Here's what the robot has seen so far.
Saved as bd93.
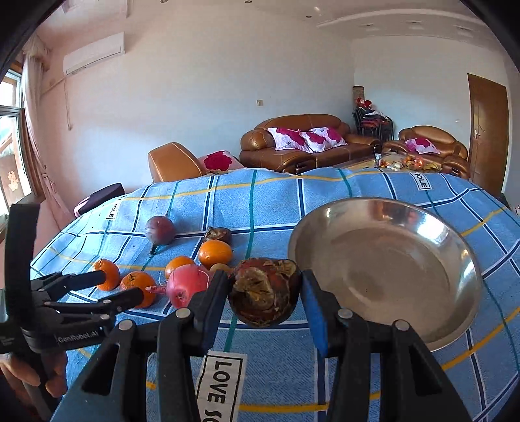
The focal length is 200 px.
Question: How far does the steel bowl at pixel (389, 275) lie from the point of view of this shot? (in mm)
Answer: 191 mm.

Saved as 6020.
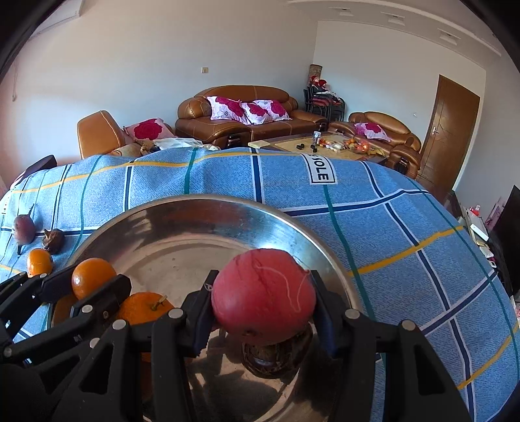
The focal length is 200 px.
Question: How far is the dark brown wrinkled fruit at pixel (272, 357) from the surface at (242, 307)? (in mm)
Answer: 57 mm.

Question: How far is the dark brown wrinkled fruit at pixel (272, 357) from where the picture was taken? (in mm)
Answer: 102 mm.

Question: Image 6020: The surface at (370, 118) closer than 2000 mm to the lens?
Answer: No.

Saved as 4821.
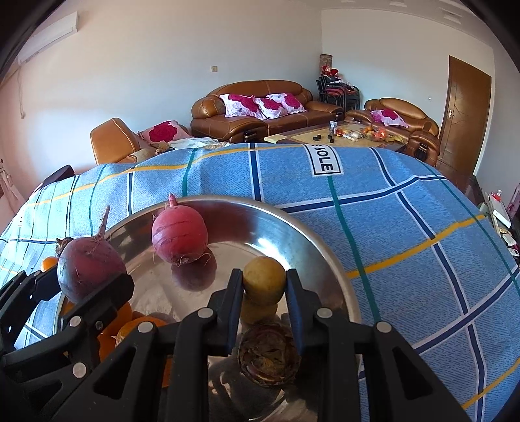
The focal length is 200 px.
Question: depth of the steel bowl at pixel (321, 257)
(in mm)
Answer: 134 mm.

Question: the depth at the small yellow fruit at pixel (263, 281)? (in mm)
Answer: 105 mm.

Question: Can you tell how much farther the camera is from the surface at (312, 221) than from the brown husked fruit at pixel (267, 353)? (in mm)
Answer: 93 mm.

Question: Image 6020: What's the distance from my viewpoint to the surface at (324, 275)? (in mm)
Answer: 144 mm.

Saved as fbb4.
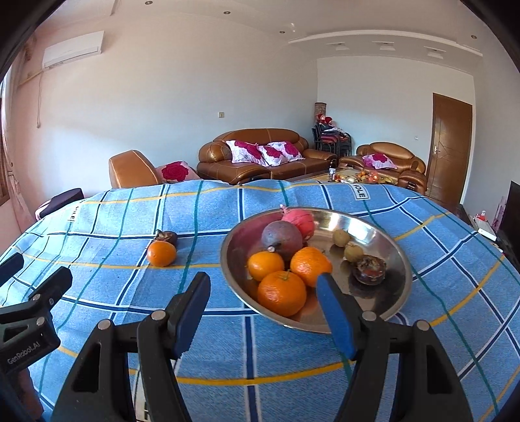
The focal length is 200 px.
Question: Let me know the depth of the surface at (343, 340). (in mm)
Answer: 67 mm.

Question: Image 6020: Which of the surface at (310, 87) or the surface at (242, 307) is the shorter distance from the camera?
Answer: The surface at (242, 307).

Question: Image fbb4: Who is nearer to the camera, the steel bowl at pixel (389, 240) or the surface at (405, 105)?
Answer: The steel bowl at pixel (389, 240).

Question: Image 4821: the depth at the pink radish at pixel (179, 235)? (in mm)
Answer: 148 mm.

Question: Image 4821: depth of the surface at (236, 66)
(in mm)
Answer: 2164 mm.

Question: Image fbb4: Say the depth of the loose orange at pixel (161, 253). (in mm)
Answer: 239 mm.

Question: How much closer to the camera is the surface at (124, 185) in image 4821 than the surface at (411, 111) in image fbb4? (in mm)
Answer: 2331 mm.

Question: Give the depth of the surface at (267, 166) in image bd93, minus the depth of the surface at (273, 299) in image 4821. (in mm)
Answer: 2001 mm.

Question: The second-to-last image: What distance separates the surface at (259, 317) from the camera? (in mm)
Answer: 118 mm.

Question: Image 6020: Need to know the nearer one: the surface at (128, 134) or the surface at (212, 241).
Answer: The surface at (212, 241).

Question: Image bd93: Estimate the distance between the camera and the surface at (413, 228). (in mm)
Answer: 229 mm.

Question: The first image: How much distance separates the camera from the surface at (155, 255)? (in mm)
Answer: 281 mm.

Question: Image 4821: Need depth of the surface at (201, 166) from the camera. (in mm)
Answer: 209 mm.

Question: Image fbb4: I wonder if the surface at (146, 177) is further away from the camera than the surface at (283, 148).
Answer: No.

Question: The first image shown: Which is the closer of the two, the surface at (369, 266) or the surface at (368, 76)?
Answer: The surface at (369, 266).

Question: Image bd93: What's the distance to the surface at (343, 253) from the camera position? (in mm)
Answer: 233 mm.

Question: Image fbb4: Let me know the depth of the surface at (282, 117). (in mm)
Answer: 3327 mm.

